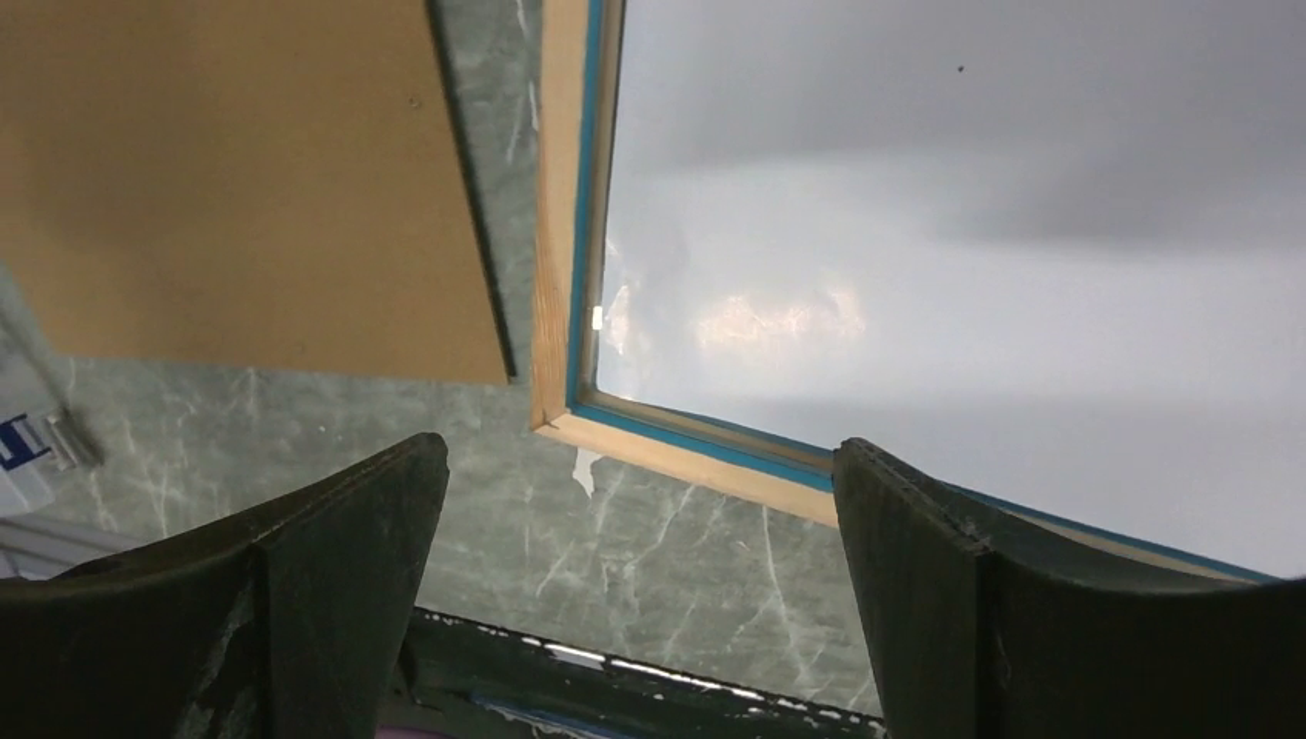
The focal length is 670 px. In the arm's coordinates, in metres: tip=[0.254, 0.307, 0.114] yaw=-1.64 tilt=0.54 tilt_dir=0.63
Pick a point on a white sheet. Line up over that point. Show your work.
White sheet: pixel (958, 196)
Spot straight below the gripper: (754, 298)
Gap right in the picture ≈ 0.059 m
Gap up in the picture ≈ 0.039 m
Picture right, in the arm's axes = (cos(yaw), sin(yaw)) = (cos(-1.64), sin(-1.64)) = (-0.069, -0.998)
Picture up, in the arm's axes = (-sin(yaw), cos(yaw)) = (0.998, -0.069)
Move = gap right × picture right + gap up × picture up = 0.059 × (-0.069, -0.998) + 0.039 × (0.998, -0.069) = (0.035, -0.062) m
Goal = tip + move = (0.254, 0.307) + (0.035, -0.062) = (0.289, 0.245) m
Distance to move = √(0.035² + (-0.062)²) = 0.071 m
Lined up already (within 0.02 m)? 0.071 ≥ 0.02, so no
